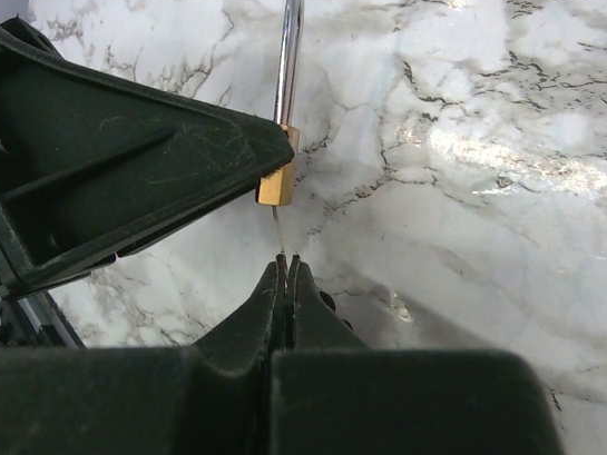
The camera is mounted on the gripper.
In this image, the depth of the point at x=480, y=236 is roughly 14.6 cm.
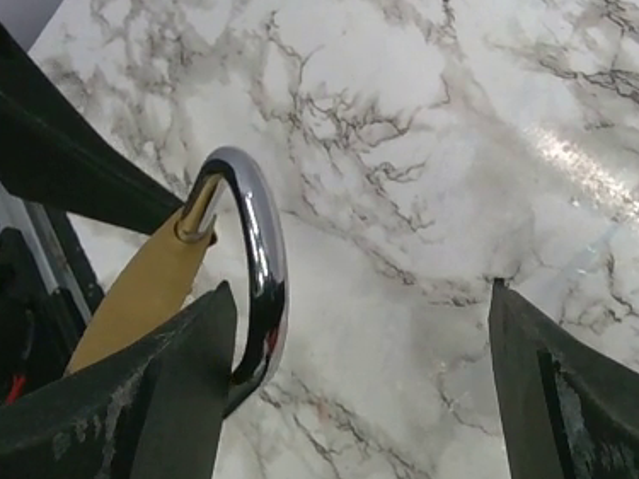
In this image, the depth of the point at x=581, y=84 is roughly 29.8 cm.
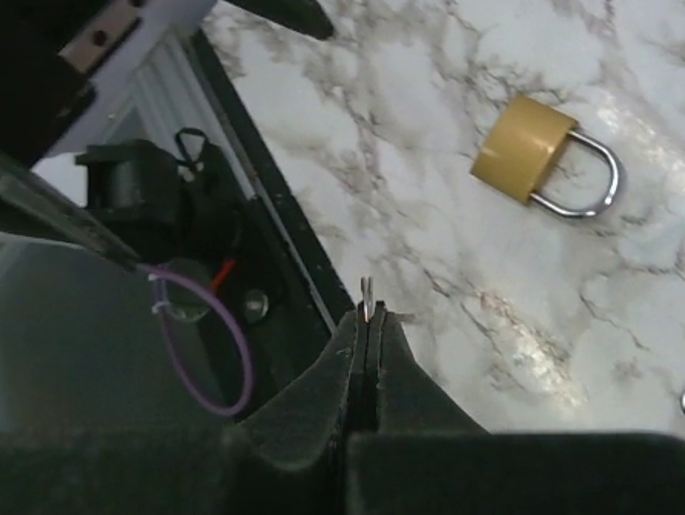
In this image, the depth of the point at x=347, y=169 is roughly 52.0 cm.
